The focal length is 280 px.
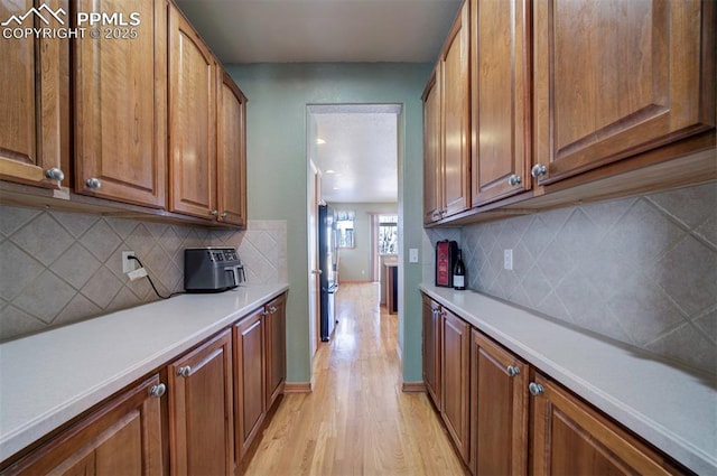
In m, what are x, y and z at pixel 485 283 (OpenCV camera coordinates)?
(0.83, 0.30, 1.84)

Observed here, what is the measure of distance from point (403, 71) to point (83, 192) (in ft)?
7.21

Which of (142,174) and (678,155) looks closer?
(678,155)

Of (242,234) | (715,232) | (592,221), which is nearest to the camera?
(715,232)

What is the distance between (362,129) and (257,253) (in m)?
2.00

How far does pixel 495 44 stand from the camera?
114cm

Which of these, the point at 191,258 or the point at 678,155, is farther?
the point at 191,258

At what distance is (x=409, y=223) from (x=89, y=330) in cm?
193

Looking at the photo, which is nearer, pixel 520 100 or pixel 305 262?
pixel 520 100

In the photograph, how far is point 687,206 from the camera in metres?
0.77

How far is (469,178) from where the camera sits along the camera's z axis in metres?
1.39

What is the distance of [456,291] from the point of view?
192 centimetres

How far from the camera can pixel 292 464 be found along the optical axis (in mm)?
1553

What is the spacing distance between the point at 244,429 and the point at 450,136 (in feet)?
6.42

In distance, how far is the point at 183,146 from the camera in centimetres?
142

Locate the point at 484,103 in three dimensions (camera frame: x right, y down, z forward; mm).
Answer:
(557, -594, 1244)

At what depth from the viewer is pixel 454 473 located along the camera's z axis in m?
1.47

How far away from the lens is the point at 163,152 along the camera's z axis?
1281mm

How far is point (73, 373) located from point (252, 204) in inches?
66.5

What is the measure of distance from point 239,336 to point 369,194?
21.6 feet

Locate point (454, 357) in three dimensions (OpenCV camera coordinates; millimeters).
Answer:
(514, 643, 1509)

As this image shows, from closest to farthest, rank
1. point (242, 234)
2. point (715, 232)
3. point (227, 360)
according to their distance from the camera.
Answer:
point (715, 232), point (227, 360), point (242, 234)

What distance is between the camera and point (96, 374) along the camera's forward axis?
68cm
